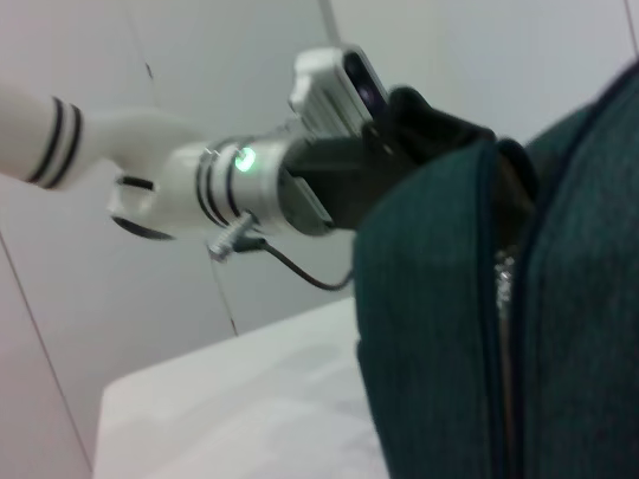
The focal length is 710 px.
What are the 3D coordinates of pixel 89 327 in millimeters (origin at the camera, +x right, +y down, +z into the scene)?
(-468, 178, 1485)

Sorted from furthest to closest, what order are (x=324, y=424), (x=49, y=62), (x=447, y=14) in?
(x=49, y=62), (x=447, y=14), (x=324, y=424)

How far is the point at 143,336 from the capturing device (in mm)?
1500

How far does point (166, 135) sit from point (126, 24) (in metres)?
0.989

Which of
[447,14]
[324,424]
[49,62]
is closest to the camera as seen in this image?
[324,424]

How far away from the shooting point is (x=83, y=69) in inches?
55.12

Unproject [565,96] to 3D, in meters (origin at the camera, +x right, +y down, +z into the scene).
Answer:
(0.270, -0.158, 0.783)

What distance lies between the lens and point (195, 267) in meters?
1.487

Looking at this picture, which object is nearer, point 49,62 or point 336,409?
point 336,409

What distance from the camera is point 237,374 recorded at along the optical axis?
2.207ft

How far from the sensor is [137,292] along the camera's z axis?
1.484 m

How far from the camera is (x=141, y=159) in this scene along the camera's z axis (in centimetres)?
50.5

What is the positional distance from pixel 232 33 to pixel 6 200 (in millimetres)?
548

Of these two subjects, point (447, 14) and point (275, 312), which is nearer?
point (447, 14)

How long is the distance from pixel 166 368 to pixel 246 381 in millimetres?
135

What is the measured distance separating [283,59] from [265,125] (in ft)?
0.446

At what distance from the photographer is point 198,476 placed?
19.75 inches

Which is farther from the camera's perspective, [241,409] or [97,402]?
[97,402]

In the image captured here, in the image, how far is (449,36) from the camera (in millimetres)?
972

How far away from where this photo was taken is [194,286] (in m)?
1.493

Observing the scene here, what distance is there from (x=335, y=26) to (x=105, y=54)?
1.464 ft

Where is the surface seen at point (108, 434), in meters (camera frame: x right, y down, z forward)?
(-0.176, 0.163, 0.613)

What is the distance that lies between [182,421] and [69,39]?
101.9 centimetres
